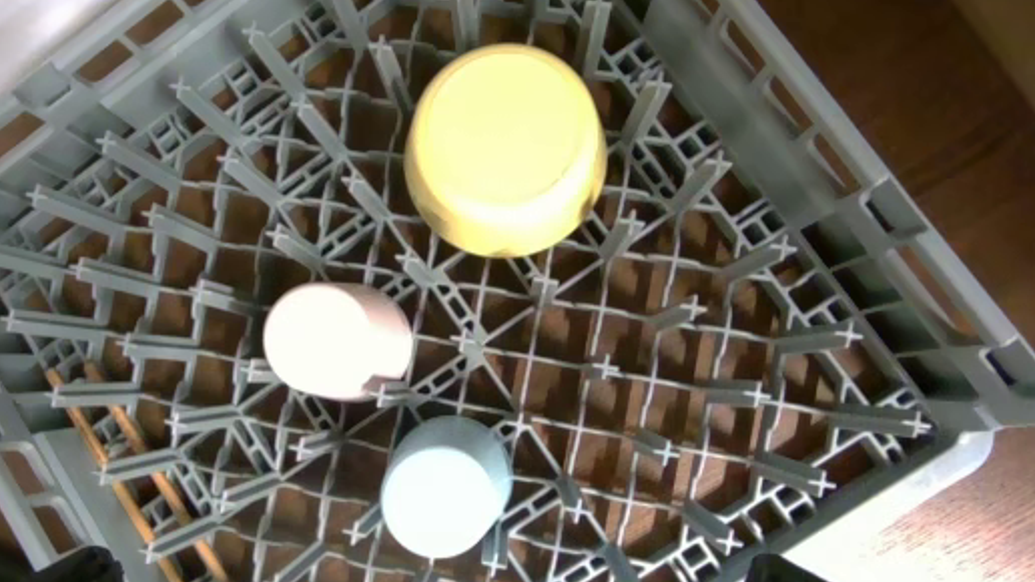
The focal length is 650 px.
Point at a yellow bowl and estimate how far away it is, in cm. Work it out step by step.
Location: (506, 145)
Edges: (505, 45), (505, 255)
Span in the image = 255 - 45 = 210 px
Actual span ≈ 11.3 cm
Distance from the camera = focal length × actual span / span in the image = 650 × 11.3 / 210 = 35.0 cm
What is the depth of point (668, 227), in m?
0.418
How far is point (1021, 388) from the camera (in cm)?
31.7
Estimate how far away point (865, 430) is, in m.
0.386
